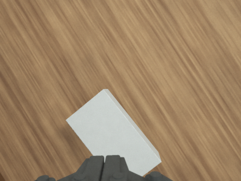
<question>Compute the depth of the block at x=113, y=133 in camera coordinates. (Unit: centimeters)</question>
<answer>Around 16.5 centimeters.</answer>
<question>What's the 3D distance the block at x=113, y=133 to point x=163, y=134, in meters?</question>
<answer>approx 0.057 meters</answer>
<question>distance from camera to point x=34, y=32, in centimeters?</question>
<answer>Roughly 19.9 centimeters from the viewpoint.</answer>
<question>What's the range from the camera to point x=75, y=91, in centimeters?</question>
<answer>19.5 centimeters, roughly.</answer>
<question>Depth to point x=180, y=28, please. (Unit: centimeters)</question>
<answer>Close to 18.4 centimeters.</answer>
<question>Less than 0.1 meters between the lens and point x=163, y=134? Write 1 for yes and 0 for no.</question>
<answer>0</answer>
